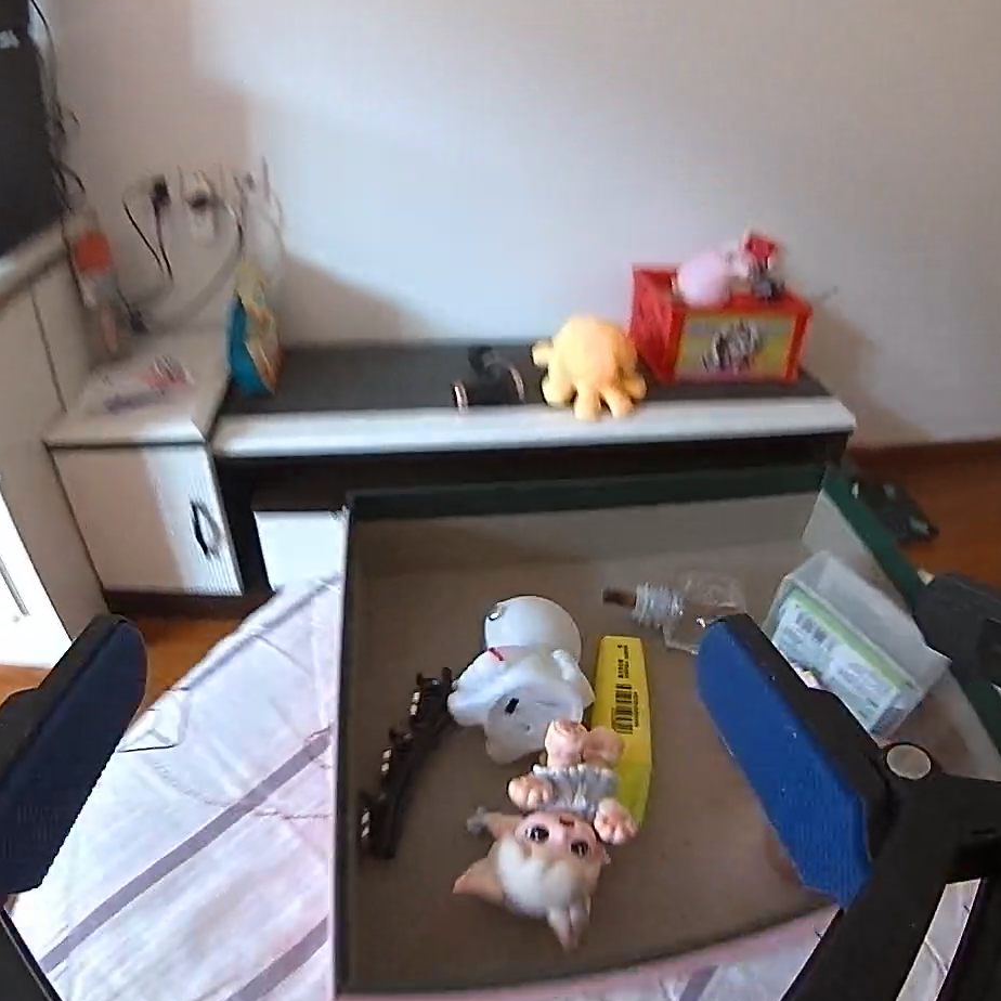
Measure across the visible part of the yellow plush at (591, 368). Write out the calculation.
True size ≈ 18.1 cm
Endpoints: (541, 381), (639, 356)
Size in the image = √((639 - 541)² + (381 - 356)²) = 101 px
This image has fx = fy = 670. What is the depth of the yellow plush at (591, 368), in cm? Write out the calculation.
Distance = focal length × true size / size in the image = 670 × 18.1 / 101 = 120.1 cm
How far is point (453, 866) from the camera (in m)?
0.212
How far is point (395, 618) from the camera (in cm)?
32.2
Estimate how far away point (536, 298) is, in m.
1.343
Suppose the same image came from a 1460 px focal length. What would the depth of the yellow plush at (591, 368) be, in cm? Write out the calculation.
Distance = focal length × true size / size in the image = 1460 × 18.1 / 101 = 261.6 cm
